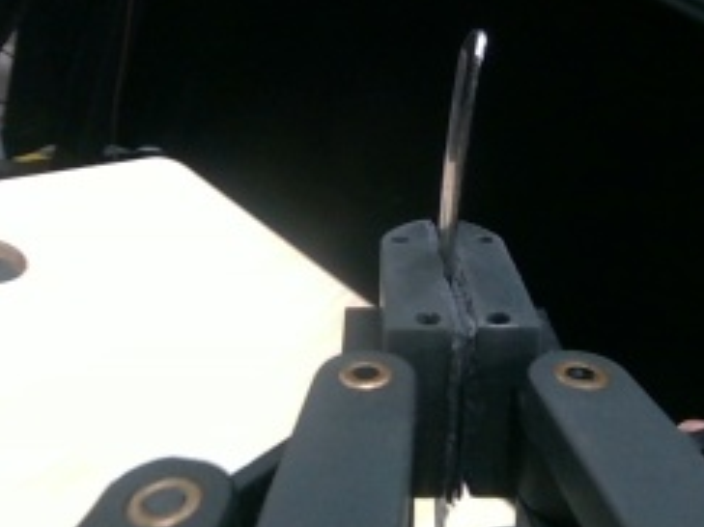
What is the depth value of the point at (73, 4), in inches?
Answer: approx. 52.9 in
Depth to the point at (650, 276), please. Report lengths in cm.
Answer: approx. 105.3 cm
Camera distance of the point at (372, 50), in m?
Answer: approx. 1.195 m
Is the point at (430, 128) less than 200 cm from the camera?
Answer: yes
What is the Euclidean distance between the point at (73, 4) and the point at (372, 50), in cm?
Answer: approx. 67.0 cm
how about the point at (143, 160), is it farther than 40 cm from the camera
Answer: yes
